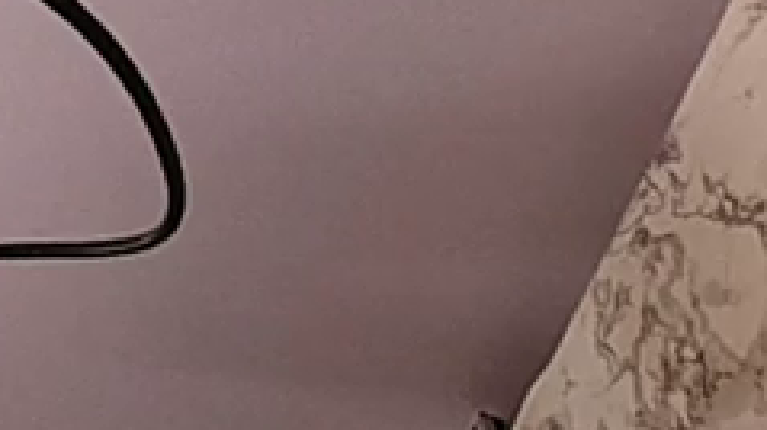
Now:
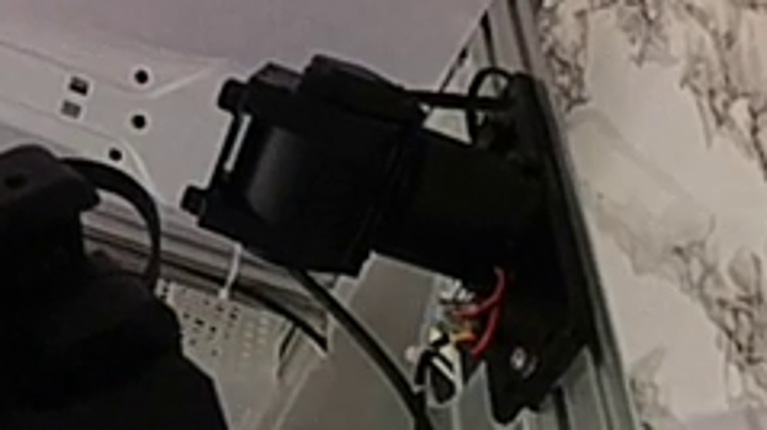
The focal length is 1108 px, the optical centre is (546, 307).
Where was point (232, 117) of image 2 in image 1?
out of view
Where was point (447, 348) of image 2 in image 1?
out of view
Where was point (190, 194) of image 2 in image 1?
out of view
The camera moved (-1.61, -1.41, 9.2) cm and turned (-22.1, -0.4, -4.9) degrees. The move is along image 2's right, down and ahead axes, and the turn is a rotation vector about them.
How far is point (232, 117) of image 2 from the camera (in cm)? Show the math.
In image 1: out of view, so can't triangulate
Depth by eye ≈ 43.4 cm
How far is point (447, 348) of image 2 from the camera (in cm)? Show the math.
In image 1: out of view, so can't triangulate
Depth by eye ≈ 56.8 cm
